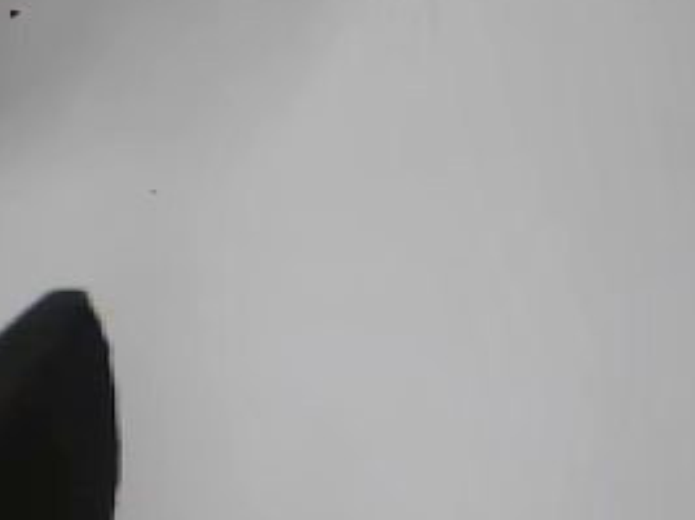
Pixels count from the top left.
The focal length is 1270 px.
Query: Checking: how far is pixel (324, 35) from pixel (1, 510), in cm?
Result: Around 34.0 centimeters, point to point.
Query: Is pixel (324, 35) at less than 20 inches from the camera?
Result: Yes
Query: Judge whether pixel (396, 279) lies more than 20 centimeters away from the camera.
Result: Yes
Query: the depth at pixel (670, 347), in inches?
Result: Looks like 14.3 inches.
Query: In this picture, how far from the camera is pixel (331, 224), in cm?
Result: Approximately 38.8 centimeters.
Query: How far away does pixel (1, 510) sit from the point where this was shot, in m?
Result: Looks like 0.097 meters.
